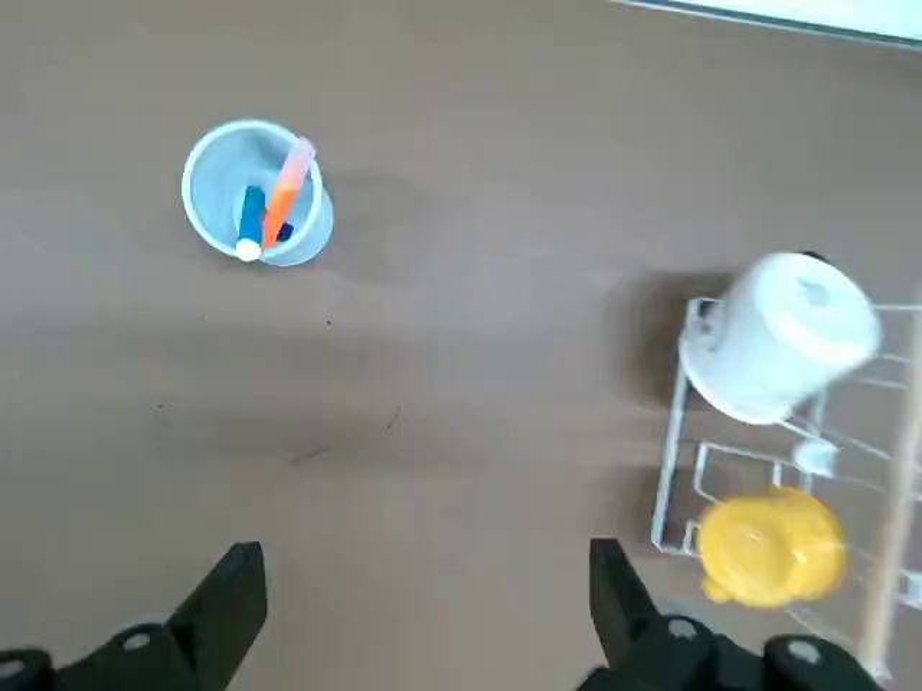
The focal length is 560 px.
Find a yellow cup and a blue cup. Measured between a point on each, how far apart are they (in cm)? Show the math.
Yellow cup: at (772, 550), depth ≈ 34.3 cm
Blue cup: at (241, 154), depth ≈ 39.5 cm
Difference across the image ≈ 43.8 cm
Depth difference = 39.5 − 34.3 = 5.2 cm
Total distance = √(difference across the image² + depth difference²) = √(43.8² + 5.2²) = 44.1 cm
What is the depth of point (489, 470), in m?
0.490
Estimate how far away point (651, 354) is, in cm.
49.5
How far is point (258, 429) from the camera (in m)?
0.473
